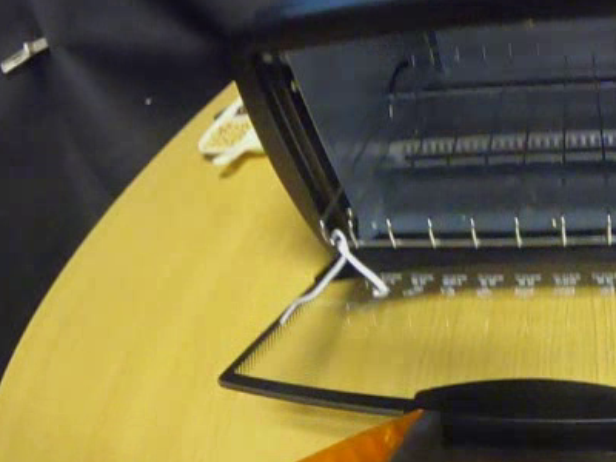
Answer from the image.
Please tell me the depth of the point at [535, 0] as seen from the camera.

14.4 centimetres

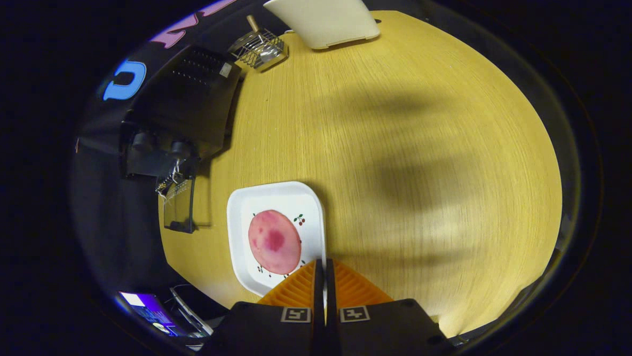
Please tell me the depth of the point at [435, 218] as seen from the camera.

11.6 centimetres

